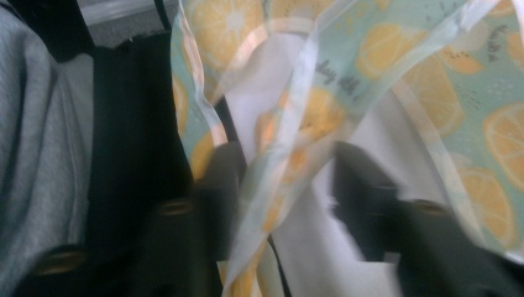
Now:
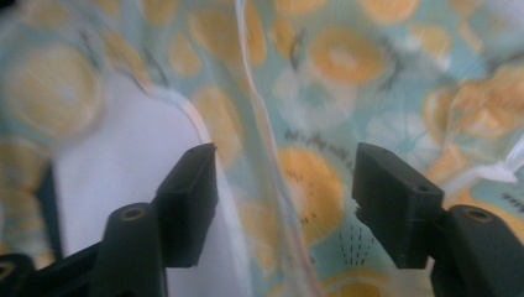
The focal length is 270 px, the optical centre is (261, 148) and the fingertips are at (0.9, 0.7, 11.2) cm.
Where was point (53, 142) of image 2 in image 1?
[220, 79]
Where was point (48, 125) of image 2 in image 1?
[215, 55]
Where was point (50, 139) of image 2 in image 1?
[216, 72]
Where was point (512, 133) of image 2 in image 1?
out of view
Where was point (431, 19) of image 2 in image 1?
out of view
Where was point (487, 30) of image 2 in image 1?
out of view
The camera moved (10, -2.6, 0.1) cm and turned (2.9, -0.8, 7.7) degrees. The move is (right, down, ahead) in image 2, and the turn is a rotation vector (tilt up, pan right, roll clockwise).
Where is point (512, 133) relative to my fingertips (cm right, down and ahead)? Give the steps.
Same point in image 1: out of view, so can't triangulate
Depth by eye ≈ 12.5 cm
Right of the camera = (x − centre x) × depth ÷ focal length = (512 − 261) × 12.5 ÷ 270 = 11.6 cm
Down from the camera = (y − centre y) × depth ÷ focal length = (133 − 148) × 12.5 ÷ 270 = -0.7 cm
Offset = (right, down, depth) − fingertips = (11.6, -0.7, 12.5) − (0.9, 0.7, 11.2) = (10.7, -1.4, 1.3) cm
Between the fingers? no
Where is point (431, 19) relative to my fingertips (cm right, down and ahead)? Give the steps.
Same point in image 1: out of view, so can't triangulate
Depth by eye ≈ 15.1 cm
Right of the camera ≈ 9.7 cm
Down from the camera ≈ -7.3 cm
Offset = (right, down, depth) − fingertips = (9.7, -7.3, 15.1) − (0.9, 0.7, 11.2) = (8.8, -8.0, 3.9) cm
Between the fingers? no
